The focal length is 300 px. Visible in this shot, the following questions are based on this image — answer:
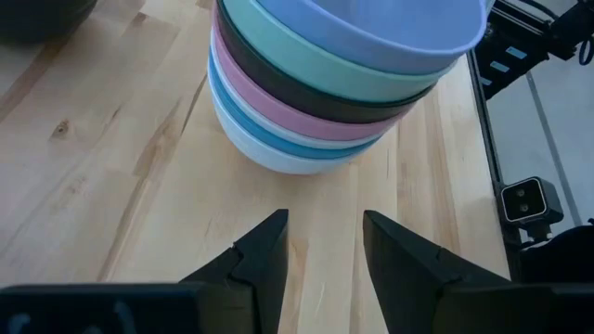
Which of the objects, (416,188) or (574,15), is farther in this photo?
(574,15)

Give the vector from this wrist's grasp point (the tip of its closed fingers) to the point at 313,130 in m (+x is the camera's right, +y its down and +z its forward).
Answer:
(-0.003, -0.041, 0.056)

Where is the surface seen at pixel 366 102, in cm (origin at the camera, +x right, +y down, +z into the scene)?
(3.3, -3.3, 14.8)

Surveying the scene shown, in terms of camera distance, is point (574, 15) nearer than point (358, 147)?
No

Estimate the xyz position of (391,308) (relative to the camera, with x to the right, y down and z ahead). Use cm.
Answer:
(2.5, 3.8, 8.2)

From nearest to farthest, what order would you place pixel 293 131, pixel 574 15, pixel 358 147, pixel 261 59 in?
1. pixel 261 59
2. pixel 293 131
3. pixel 358 147
4. pixel 574 15

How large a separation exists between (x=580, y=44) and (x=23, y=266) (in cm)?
94.2

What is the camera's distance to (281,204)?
0.27 meters

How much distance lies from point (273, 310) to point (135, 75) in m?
0.28

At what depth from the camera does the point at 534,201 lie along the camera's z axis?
319 mm

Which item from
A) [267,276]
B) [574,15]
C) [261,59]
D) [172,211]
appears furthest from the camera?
[574,15]

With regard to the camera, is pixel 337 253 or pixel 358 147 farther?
pixel 337 253

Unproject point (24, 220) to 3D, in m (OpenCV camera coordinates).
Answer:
(-0.186, 0.034, 0.201)

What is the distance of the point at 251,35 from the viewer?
138mm

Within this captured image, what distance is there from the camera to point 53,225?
20.4 cm

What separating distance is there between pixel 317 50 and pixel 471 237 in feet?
0.96

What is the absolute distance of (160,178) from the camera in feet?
0.80

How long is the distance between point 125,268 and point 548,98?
3094mm

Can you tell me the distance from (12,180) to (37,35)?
113 mm

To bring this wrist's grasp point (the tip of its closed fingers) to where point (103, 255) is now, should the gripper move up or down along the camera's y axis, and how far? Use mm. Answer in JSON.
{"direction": "down", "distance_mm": 40}

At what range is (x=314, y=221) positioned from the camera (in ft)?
0.89

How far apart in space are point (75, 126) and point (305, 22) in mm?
218

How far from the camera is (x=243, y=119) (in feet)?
0.59

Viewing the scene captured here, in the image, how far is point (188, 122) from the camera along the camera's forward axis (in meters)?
0.27

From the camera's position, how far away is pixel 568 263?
305 mm

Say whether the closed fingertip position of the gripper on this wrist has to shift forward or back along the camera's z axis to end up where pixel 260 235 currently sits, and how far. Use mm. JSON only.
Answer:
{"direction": "back", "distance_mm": 27}

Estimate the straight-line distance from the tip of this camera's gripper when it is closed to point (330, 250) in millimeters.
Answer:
163
